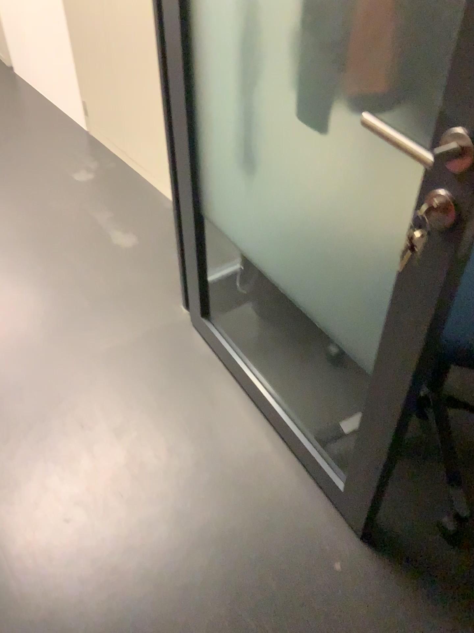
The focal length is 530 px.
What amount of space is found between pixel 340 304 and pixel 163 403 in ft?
2.66

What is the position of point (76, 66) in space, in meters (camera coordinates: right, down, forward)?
(-0.90, -1.38, 2.99)

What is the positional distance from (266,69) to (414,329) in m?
0.56

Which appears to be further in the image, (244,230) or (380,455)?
(244,230)

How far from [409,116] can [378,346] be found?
0.40 meters

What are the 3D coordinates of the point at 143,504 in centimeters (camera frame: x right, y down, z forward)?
(-25, 52, 141)

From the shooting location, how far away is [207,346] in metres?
1.82

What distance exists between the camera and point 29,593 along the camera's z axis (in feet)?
4.10

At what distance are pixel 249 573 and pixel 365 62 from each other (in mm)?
1127

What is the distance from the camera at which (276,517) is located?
138 centimetres

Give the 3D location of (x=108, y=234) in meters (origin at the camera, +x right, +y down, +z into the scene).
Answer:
(-0.57, -0.34, 2.37)

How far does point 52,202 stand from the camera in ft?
8.52

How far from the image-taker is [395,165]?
800 millimetres

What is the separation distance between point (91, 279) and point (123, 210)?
54cm

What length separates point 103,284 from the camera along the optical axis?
6.91 ft

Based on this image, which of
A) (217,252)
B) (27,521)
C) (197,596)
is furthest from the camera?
(217,252)

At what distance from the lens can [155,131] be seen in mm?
2418

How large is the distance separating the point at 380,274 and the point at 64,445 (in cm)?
109

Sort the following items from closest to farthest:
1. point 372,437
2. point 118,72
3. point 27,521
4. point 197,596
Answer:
point 372,437 → point 197,596 → point 27,521 → point 118,72

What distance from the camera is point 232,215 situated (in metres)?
1.35

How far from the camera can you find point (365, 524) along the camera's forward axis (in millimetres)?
1304

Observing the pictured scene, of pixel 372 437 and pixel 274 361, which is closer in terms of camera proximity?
pixel 372 437
